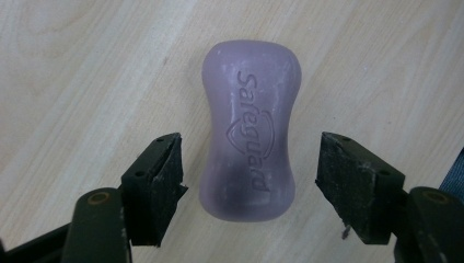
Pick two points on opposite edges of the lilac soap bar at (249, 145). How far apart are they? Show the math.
Real span: about 9.0 cm
Endpoints: (248, 221), (252, 41)
Span in the image = sqrt((252 - 248)^2 + (221 - 41)^2) = 180 px
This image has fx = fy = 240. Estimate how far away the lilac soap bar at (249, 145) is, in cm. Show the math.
Depth = focal length * real span / span in the image = 240 * 9.0 / 180 = 12.0 cm
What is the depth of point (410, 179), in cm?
15.6
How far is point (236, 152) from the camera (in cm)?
11.4
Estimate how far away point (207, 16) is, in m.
0.140
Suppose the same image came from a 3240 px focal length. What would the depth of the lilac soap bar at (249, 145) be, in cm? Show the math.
Depth = focal length * real span / span in the image = 3240 * 9.0 / 180 = 162.0 cm
